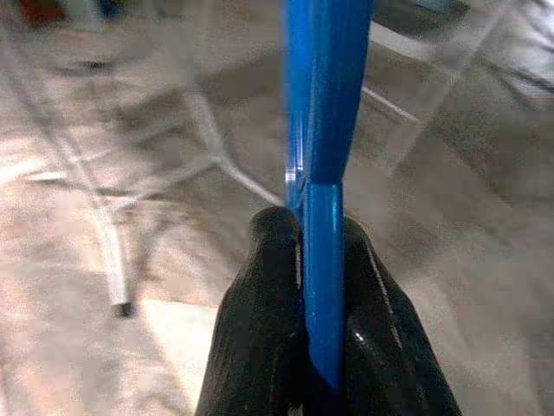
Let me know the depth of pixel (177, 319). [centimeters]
Roughly 80.8 cm.

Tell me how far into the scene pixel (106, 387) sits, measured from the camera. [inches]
Depth: 28.4 in.

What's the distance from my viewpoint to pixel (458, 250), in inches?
Somewhere near 36.9 in.

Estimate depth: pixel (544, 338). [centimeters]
Looks like 84.7 cm.

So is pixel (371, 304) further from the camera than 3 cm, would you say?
yes

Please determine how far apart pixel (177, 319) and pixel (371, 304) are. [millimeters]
The distance is about 825 mm.

